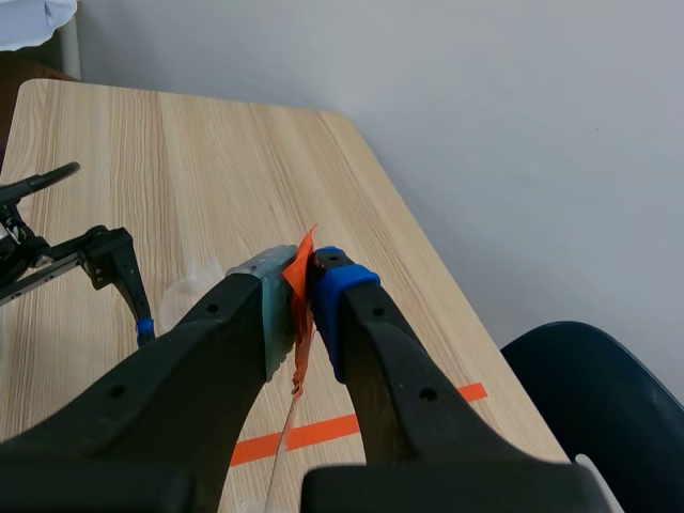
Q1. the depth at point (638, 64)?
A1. 728 mm or so.

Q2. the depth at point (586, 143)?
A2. 838 mm or so.

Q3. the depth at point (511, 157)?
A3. 897 mm or so.

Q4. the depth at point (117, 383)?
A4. 64 mm or so.

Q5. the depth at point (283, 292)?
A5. 113 mm or so.

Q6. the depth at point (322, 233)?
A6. 644 mm or so.

